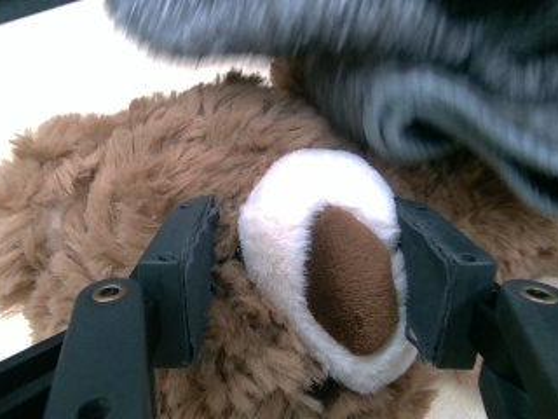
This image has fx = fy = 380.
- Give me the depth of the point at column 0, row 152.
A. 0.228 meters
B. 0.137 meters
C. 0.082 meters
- A.
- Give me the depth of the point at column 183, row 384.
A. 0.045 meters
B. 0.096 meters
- B.
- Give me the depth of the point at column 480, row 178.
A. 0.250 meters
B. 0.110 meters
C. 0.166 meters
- C.
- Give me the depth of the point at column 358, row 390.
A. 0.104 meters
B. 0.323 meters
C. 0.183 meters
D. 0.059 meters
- A.
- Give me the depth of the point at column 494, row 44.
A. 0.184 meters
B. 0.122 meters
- B.
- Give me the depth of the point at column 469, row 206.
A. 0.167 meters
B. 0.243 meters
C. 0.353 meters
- A.
